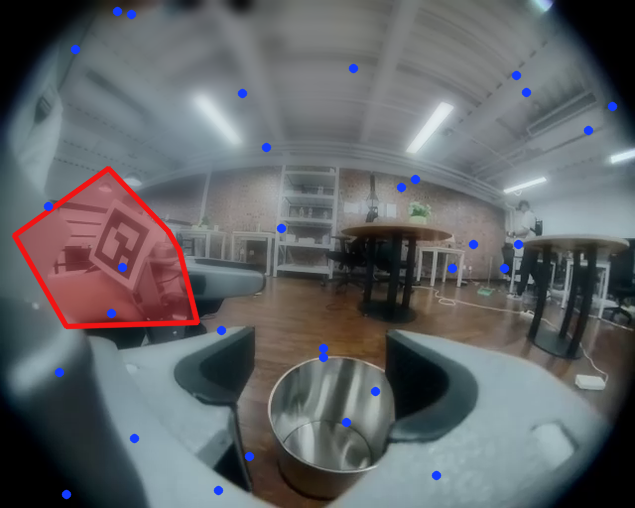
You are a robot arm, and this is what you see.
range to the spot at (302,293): 175 centimetres
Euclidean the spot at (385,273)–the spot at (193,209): 481 centimetres
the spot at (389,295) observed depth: 109 centimetres
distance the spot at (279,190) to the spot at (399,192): 266 centimetres
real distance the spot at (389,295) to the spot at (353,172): 285 centimetres
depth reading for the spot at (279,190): 305 centimetres
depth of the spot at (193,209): 302 centimetres
